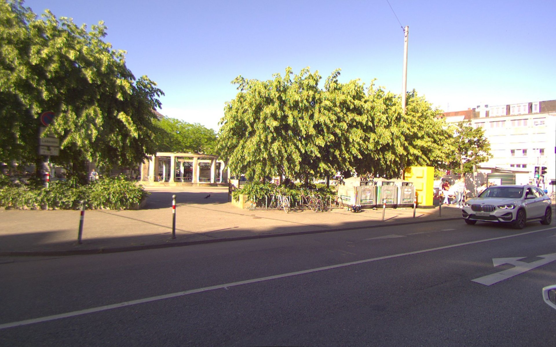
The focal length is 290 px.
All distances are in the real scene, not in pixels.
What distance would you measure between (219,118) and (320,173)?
7106 mm

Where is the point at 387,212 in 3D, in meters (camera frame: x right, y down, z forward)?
(4.99, 1.64, 13.28)

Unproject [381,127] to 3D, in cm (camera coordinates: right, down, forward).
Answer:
(566, -258, 1586)

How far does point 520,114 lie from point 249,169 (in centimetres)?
7317

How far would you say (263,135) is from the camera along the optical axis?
13.7 m

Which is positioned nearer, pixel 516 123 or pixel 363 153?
pixel 363 153

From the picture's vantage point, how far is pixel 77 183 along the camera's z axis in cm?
1212

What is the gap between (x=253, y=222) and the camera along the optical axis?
9.35m

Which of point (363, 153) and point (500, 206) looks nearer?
point (500, 206)

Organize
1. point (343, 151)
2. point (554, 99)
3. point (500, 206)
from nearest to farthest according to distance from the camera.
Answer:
point (500, 206) < point (343, 151) < point (554, 99)

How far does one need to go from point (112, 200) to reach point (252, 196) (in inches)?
230

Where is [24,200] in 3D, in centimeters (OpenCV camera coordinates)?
(-984, 92, 1098)

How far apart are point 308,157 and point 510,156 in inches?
2726

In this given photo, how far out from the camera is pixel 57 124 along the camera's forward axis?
32.8 feet

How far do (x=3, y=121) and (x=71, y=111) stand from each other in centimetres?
213

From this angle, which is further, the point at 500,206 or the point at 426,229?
the point at 500,206

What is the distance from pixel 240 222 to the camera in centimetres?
926

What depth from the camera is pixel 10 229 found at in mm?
7031

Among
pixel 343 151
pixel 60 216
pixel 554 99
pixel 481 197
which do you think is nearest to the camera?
pixel 60 216

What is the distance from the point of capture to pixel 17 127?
1020 cm

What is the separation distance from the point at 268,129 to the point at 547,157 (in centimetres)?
7289

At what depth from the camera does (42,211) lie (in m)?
10.2

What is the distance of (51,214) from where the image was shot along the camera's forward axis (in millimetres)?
9398
